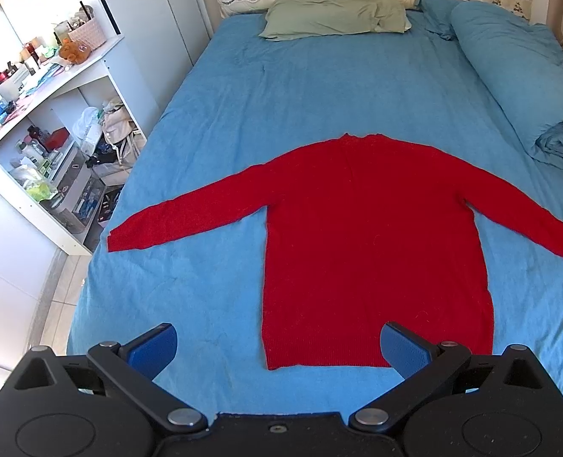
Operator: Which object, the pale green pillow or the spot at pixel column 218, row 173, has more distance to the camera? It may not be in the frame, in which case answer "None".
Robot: pale green pillow
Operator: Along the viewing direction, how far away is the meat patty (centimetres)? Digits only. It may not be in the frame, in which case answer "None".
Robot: None
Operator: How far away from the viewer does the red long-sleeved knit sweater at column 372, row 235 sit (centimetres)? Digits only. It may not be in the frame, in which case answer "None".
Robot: 61
